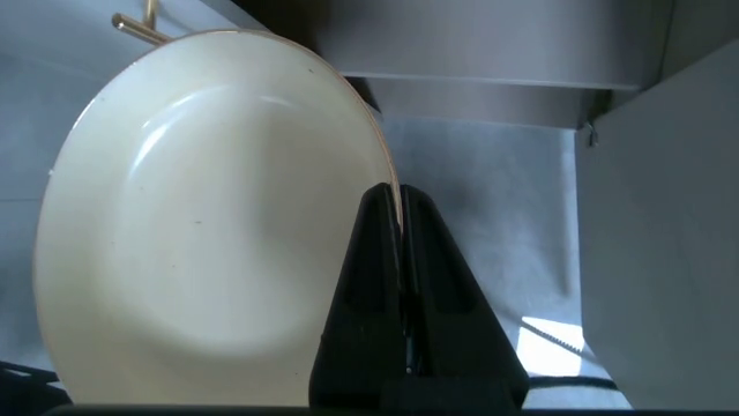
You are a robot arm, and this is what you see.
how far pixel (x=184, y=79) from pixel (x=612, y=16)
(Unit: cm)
45.9 cm.
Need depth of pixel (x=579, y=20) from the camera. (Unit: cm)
42.4 cm.
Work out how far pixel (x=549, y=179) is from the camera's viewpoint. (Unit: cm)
81.9 cm.
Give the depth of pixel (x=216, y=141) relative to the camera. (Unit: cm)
17.3 cm.
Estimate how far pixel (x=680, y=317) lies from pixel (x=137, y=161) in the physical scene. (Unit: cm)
44.2 cm.
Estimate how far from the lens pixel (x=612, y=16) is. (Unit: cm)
41.4 cm.
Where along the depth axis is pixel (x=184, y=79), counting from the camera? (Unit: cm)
16.0 cm.
